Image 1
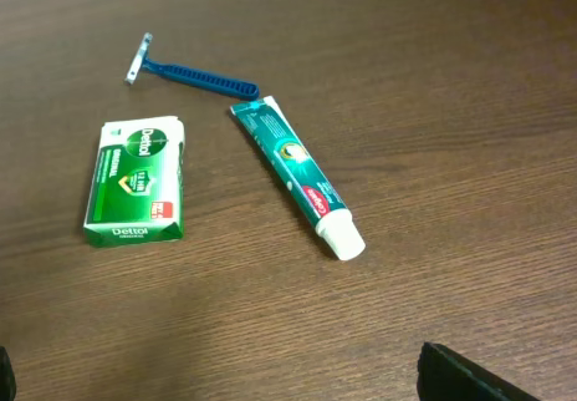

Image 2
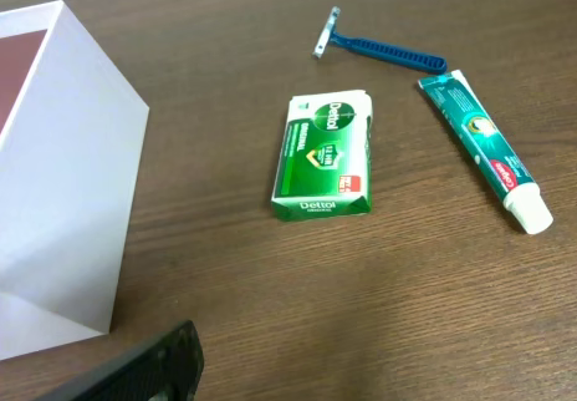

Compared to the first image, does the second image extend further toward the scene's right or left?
left
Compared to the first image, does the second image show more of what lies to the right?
no
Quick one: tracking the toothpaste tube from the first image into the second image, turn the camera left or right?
right
